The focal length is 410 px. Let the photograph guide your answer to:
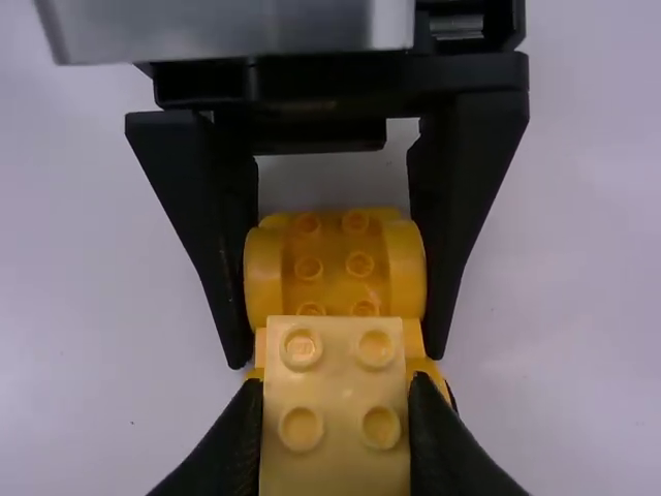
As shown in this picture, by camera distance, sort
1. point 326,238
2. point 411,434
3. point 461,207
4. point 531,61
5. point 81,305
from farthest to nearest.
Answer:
point 531,61
point 81,305
point 326,238
point 461,207
point 411,434

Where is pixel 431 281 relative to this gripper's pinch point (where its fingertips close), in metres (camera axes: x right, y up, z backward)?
(0.028, 0.027, -0.022)

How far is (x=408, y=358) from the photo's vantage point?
107 mm

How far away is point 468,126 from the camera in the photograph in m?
0.097

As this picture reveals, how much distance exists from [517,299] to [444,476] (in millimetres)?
103

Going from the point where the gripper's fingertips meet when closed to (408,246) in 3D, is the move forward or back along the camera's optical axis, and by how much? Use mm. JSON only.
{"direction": "forward", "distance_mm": 23}

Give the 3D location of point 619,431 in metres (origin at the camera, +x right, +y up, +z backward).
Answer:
(0.092, -0.057, -0.128)

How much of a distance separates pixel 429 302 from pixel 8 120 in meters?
0.211

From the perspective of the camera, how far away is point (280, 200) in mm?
169

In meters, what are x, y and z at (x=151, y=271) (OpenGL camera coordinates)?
(-0.069, -0.007, -0.155)

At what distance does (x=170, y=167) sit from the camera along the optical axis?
0.100m

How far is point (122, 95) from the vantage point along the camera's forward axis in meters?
0.198

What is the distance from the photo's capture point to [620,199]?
0.168m

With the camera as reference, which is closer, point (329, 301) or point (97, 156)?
point (329, 301)

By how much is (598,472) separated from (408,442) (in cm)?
8.2

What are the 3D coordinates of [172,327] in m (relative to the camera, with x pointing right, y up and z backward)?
(-0.057, -0.027, -0.145)

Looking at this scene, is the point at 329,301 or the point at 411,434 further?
the point at 329,301

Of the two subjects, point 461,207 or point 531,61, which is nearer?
point 461,207

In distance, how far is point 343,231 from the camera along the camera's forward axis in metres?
0.128

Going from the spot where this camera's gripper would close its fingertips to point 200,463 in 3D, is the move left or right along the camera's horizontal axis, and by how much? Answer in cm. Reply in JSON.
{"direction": "left", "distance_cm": 2.0}

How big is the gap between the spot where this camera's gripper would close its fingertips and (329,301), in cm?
3.3

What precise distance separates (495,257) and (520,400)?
0.052 meters

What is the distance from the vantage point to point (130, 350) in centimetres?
14.1

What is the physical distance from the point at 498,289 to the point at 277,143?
9.7 centimetres

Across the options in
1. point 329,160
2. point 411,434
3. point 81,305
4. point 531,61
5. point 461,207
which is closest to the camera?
point 411,434

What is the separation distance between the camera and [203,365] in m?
0.138

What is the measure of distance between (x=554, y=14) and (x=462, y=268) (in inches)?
7.70
